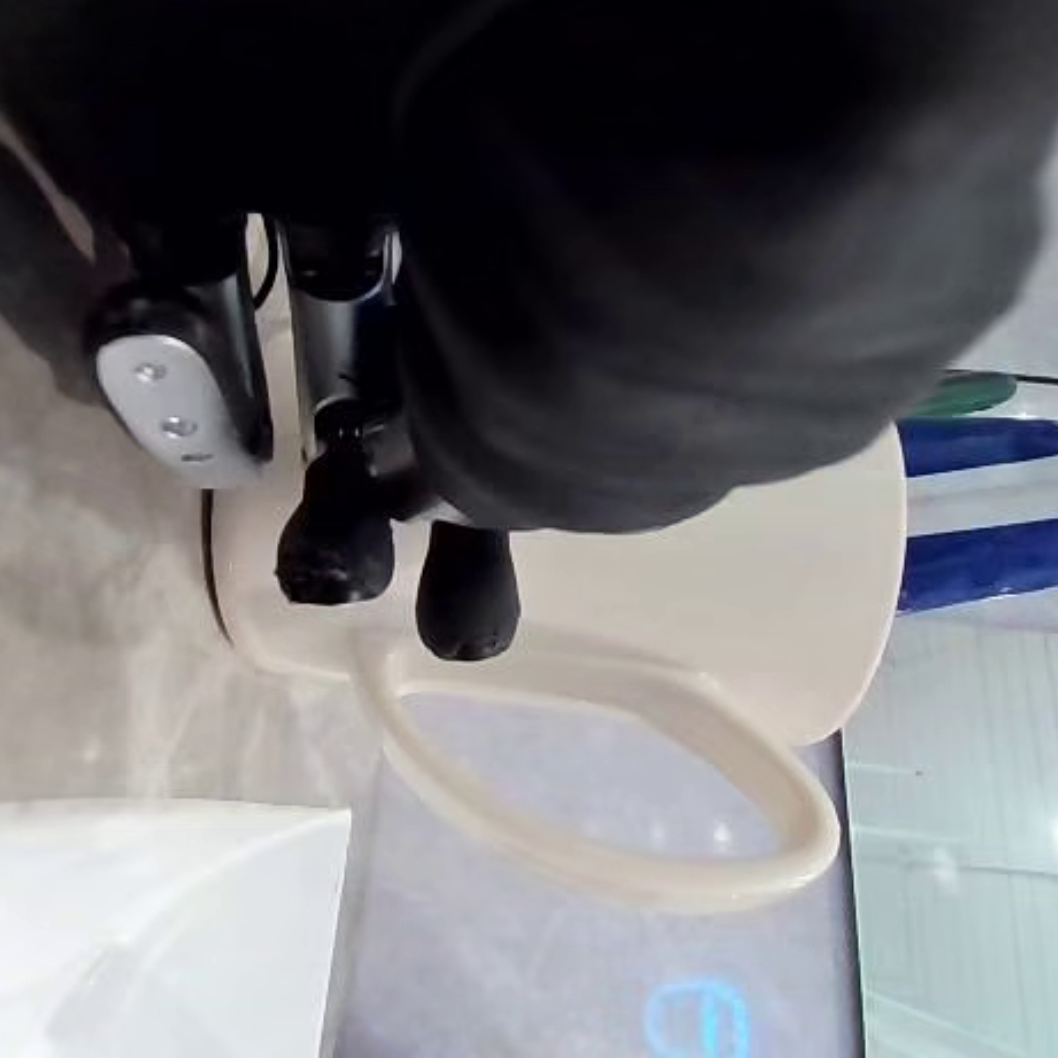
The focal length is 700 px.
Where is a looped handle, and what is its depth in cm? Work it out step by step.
Pixel: (673, 701)
Edge pixels: (384, 738), (836, 816)
Apparent span = √((836 - 384)² + (816 - 738)²) = 459 px
True span ≈ 8.8 cm
Distance = focal length × true span / apparent span = 700 × 8.8 / 459 = 13.4 cm
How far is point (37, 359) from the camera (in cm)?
7.0
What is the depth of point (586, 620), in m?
0.144
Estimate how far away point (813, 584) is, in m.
0.140
